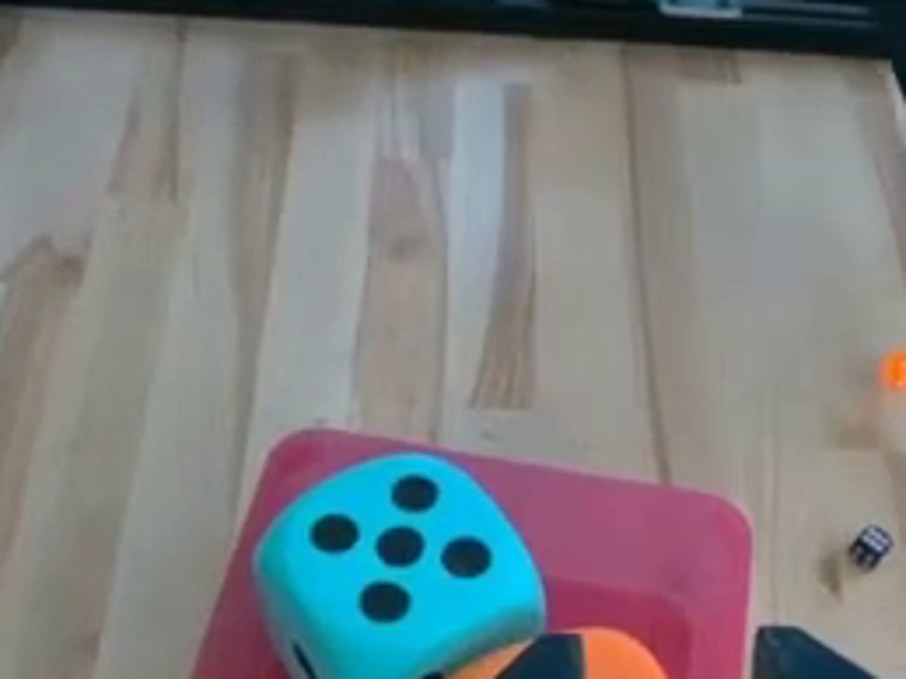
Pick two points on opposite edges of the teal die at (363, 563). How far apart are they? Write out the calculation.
Physical span ≈ 8.2 cm
Endpoints: (301, 496), (457, 666)
Apparent span = sqrt((457 - 301)^2 + (666 - 496)^2) = 231 px
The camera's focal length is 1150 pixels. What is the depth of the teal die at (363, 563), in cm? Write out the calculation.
Distance from the camera = focal length * physical span / apparent span = 1150 * 8.2 / 231 = 40.8 cm
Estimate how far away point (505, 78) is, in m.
0.67
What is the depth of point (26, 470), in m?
0.49
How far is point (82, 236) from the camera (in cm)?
56.6
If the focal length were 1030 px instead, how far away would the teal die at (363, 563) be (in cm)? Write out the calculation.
Distance from the camera = focal length * physical span / apparent span = 1030 * 8.2 / 231 = 36.6 cm
